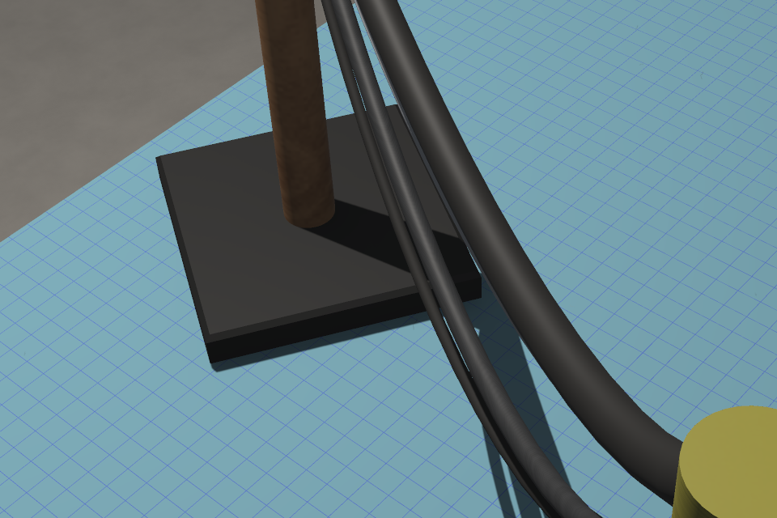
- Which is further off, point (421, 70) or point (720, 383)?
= point (720, 383)
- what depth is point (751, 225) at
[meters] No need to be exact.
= 0.59
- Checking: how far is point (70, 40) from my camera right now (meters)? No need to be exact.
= 1.94
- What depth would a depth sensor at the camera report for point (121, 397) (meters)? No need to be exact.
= 0.54
